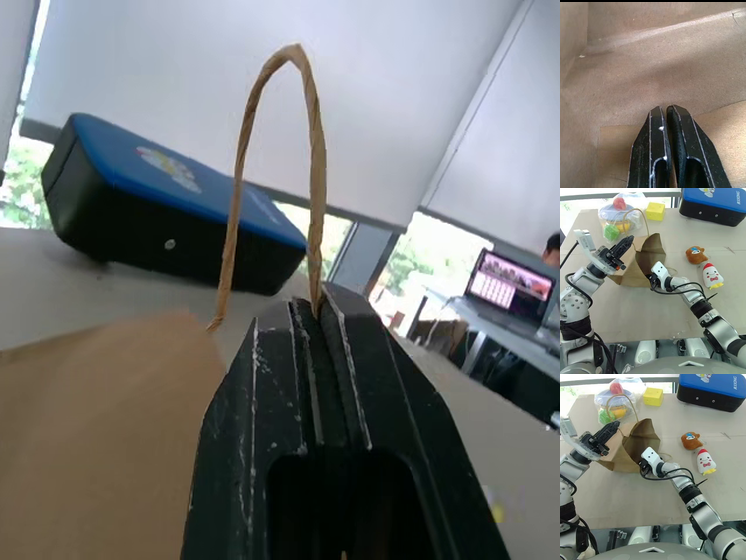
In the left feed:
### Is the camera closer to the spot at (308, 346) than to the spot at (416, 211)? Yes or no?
Yes.

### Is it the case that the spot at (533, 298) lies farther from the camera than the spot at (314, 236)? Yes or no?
Yes.

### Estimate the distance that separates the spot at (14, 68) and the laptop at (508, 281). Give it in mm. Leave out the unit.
1522

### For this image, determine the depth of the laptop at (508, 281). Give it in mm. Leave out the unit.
1583

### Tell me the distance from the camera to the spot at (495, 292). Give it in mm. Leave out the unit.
1595

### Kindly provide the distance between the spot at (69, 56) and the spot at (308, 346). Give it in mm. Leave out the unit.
776

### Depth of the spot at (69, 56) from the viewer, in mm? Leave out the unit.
688

